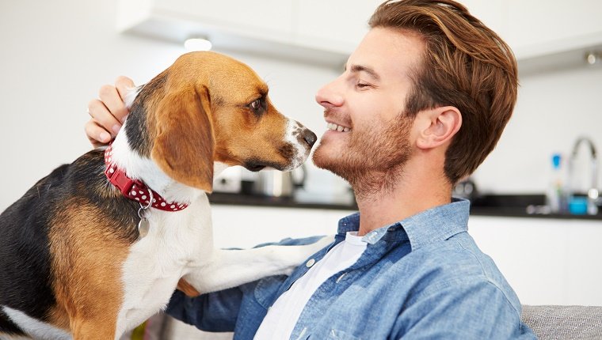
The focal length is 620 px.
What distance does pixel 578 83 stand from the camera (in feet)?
14.3

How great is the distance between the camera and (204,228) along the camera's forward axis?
5.49ft

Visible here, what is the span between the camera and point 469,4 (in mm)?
4371

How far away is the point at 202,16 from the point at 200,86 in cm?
236

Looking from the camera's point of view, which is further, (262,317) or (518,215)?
(518,215)

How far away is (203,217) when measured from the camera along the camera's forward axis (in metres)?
1.67

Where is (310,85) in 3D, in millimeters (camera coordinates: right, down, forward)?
(71, -657, 4820)

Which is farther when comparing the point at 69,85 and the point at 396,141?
the point at 69,85

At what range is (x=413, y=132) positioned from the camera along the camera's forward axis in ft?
5.54

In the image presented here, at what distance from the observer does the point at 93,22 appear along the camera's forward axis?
12.8ft

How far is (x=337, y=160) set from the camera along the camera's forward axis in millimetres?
1692

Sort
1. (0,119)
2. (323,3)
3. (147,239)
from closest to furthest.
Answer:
1. (147,239)
2. (0,119)
3. (323,3)

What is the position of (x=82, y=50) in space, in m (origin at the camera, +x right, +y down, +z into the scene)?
(-1.37, -0.75, 3.88)

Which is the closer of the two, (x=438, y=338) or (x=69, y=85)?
(x=438, y=338)

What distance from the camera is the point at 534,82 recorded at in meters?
4.63

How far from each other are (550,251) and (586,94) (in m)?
1.36

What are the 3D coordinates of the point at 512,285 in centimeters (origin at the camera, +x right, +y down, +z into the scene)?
(126, 68, 367)

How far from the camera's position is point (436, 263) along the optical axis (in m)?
1.30

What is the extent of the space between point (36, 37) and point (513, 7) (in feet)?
10.3

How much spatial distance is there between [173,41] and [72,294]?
2975mm

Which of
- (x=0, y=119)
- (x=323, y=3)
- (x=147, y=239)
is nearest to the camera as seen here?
(x=147, y=239)

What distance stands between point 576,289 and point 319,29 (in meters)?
2.32

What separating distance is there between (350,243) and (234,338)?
0.46 m
